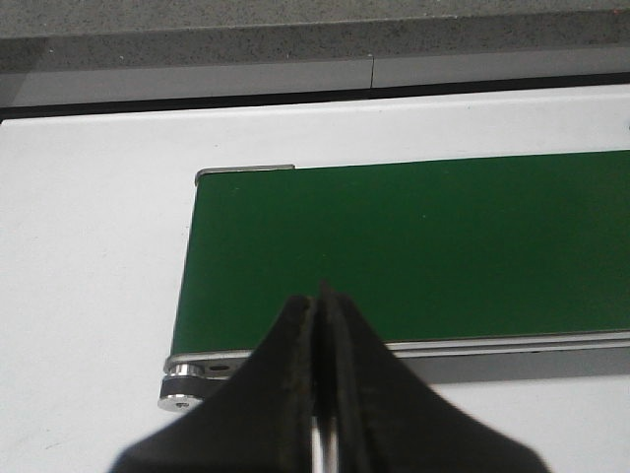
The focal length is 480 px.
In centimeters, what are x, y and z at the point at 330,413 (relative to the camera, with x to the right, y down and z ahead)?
(0.3, 3.8, 9.5)

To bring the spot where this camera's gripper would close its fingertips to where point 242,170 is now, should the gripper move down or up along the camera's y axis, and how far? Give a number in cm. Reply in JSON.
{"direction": "up", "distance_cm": 6.9}

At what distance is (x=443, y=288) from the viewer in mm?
313

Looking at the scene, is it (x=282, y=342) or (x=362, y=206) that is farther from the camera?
(x=362, y=206)

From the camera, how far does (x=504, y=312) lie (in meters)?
0.30

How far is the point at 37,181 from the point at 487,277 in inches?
16.53

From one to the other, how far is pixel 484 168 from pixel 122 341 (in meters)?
0.31

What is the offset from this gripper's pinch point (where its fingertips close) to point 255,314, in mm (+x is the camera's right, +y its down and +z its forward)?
(-38, 29, 190)

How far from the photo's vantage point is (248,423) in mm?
61

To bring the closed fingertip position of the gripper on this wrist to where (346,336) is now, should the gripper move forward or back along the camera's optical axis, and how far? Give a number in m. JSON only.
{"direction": "back", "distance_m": 0.027}

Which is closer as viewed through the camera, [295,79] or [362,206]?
[362,206]

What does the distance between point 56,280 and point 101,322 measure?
0.06 m

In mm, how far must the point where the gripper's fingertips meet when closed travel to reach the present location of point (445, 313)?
204

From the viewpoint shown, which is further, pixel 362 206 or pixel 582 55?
pixel 582 55

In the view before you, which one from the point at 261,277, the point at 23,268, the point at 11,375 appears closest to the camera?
the point at 261,277

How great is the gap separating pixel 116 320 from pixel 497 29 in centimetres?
43.4

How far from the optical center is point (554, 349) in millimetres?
298

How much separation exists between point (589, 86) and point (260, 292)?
448 millimetres

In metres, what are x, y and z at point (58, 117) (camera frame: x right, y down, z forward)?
(-0.281, -0.108, 0.535)

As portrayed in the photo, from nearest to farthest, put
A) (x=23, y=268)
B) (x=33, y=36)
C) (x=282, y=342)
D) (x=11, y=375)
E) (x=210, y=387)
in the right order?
(x=282, y=342) < (x=210, y=387) < (x=11, y=375) < (x=23, y=268) < (x=33, y=36)

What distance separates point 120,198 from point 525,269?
1.162 ft

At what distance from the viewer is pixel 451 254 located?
329 millimetres

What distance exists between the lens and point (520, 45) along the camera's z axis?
495mm

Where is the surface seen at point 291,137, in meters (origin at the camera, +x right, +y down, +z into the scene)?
(-0.025, -0.083, 0.507)

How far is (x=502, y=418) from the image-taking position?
32.8 centimetres

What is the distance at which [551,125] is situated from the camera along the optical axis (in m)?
0.50

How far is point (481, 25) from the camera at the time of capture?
47.1cm
